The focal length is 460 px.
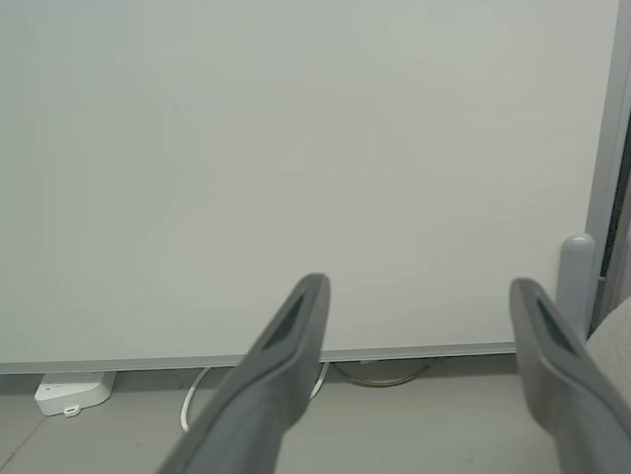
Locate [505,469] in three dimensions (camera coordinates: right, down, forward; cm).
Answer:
(22.2, 27.9, 49.5)

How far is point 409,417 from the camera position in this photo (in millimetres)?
596

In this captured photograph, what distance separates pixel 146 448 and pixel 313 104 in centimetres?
49.2

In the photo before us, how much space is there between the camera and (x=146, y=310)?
0.639 m

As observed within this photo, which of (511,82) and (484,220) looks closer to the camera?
(511,82)

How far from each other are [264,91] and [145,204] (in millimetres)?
193

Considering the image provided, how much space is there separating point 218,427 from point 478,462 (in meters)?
0.546

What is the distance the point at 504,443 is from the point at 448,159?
0.360m

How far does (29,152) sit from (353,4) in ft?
1.238

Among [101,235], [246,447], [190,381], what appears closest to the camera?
[246,447]

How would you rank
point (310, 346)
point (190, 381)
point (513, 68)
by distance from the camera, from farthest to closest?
point (190, 381)
point (513, 68)
point (310, 346)

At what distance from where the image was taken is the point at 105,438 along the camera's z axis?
66.9 cm

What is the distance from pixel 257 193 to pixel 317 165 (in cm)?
7.7

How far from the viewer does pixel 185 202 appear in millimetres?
556

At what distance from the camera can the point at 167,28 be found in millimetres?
474

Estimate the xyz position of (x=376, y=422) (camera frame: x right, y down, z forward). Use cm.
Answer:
(8.0, 25.0, 60.2)

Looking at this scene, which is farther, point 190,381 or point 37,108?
point 190,381

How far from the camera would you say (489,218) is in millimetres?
498

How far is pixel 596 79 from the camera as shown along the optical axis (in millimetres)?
412

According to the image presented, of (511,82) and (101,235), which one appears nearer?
(511,82)

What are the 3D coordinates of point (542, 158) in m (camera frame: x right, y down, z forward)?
(0.241, -0.086, 0.457)

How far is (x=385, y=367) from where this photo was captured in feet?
2.238

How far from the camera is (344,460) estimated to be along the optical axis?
0.559 meters
